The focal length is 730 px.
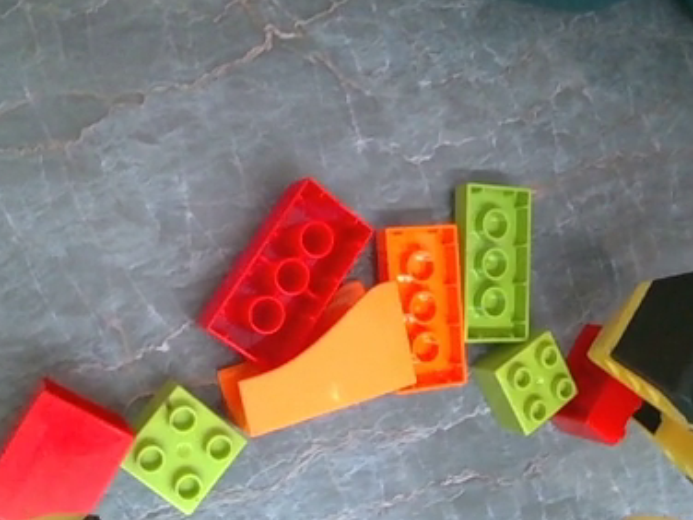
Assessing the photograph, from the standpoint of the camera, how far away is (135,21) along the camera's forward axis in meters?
0.254

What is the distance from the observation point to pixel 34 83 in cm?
24.0

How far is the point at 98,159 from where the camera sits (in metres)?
0.247

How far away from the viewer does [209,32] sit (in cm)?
26.4

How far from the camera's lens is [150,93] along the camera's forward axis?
255 millimetres

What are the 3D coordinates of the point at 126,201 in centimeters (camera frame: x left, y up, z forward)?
(7.6, 2.0, 25.1)

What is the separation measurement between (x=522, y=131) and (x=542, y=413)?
0.399 ft

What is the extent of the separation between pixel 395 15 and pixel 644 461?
0.237 metres

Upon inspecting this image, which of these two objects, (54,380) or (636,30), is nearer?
(54,380)

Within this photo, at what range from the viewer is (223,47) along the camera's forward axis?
26.6cm

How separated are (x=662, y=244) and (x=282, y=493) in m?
0.217

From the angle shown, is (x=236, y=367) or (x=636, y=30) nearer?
(x=236, y=367)

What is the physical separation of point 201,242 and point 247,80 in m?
0.063

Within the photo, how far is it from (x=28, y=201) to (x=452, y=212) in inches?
6.40

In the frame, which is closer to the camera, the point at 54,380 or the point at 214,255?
the point at 54,380

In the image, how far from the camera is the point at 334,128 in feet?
0.929

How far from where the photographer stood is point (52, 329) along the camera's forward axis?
240mm

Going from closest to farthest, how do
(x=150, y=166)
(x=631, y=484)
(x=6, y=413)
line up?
(x=6, y=413) → (x=150, y=166) → (x=631, y=484)

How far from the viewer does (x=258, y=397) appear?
23.6cm

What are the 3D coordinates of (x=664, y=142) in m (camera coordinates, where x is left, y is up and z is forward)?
(-0.155, 0.057, 0.354)

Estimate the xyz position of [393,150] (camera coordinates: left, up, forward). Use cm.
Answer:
(-1.9, 4.4, 29.3)

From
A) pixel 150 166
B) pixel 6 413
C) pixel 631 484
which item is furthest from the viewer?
pixel 631 484

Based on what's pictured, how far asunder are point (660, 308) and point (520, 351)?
0.057 meters
